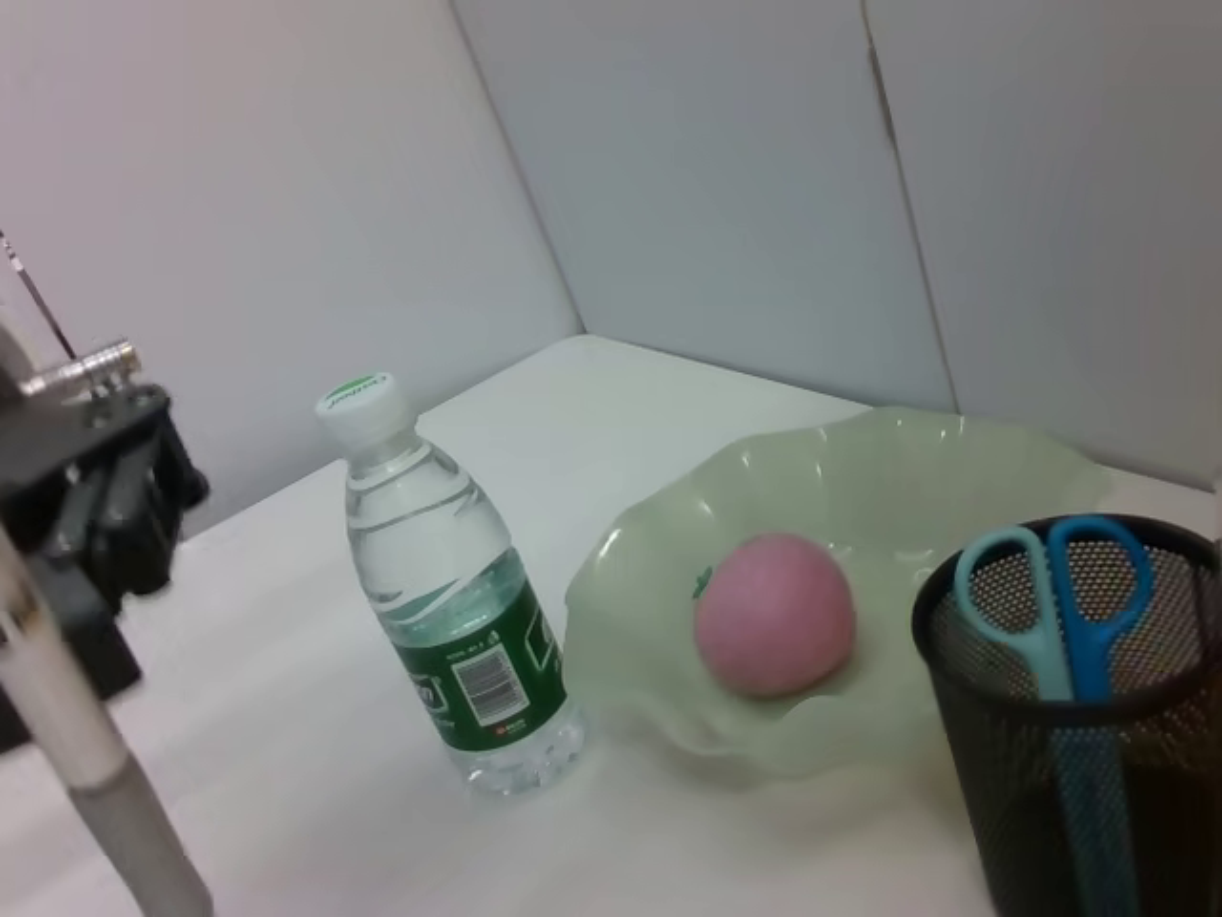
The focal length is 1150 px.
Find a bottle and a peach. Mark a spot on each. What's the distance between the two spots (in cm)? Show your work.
Bottle: at (449, 614), depth ~ 43.4 cm
Peach: at (770, 614), depth ~ 44.5 cm
Gap across the image ~ 12.2 cm
Depth gap = 44.5 - 43.4 = 1.1 cm
Straight-line distance = sqrt(gap across the image**2 + depth gap**2) = sqrt(12.2**2 + 1.1**2) = 12.2 cm
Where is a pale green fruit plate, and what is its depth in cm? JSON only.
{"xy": [917, 478], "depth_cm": 52.2}
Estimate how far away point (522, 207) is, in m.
0.912
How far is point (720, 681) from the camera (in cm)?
46.9
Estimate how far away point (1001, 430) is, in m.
0.498
